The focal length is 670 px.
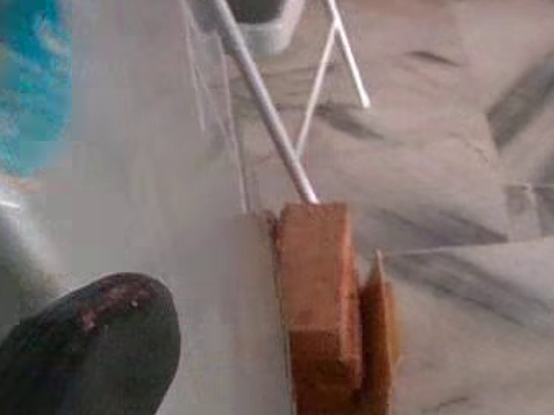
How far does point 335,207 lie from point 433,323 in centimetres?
23.7

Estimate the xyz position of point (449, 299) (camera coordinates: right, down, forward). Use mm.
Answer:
(258, 137, 975)

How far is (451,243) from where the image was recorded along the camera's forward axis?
1053mm

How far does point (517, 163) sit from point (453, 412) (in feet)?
1.683

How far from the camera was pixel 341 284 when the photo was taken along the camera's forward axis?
787 millimetres

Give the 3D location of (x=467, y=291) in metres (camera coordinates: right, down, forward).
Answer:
(0.287, 0.126, 0.979)

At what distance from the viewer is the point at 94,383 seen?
2.98 inches

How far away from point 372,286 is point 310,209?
0.480 ft

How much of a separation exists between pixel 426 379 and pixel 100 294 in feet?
2.817

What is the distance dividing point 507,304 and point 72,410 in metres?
0.959

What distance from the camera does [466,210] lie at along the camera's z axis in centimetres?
110.1

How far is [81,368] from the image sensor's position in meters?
0.073

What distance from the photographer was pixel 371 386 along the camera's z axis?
828 mm

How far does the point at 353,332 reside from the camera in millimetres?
805

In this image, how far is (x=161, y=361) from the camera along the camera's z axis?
0.101 meters

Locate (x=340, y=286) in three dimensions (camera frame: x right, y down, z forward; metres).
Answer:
(0.075, 0.094, 0.785)

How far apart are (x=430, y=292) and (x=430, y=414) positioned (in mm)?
202

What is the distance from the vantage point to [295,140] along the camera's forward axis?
1306mm
